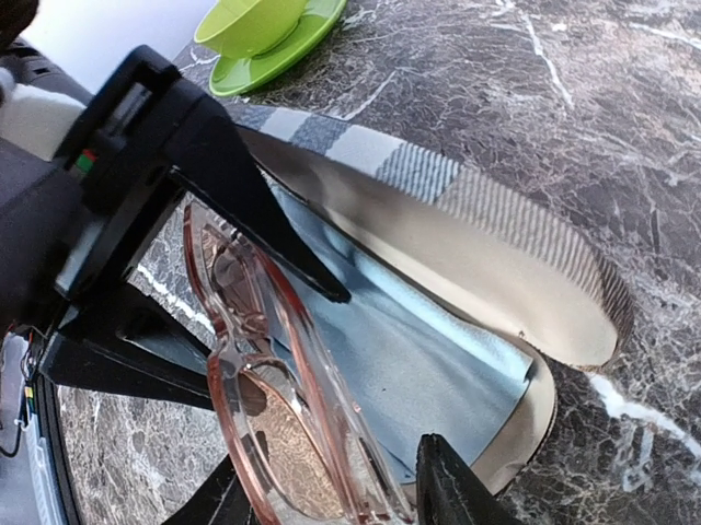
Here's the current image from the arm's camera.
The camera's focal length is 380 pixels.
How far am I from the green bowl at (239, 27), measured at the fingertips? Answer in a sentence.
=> Right now, the green bowl at (239, 27) is 29.2 centimetres from the gripper tips.
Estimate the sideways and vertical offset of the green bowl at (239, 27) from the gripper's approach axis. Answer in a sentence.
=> To line the gripper up with the green bowl at (239, 27) in its own frame, it should move 8.0 centimetres left and 14.7 centimetres up.
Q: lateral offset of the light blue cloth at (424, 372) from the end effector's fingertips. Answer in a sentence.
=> The TCP must translate sideways to align with the light blue cloth at (424, 372), by 2.9 centimetres right.
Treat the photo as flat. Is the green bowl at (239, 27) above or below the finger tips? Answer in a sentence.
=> The green bowl at (239, 27) appears above the finger tips in the photo.
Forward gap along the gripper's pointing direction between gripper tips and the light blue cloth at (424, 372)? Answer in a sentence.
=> Along the gripper's pointing direction, the light blue cloth at (424, 372) lies ahead of the fingertips by 3.4 centimetres.
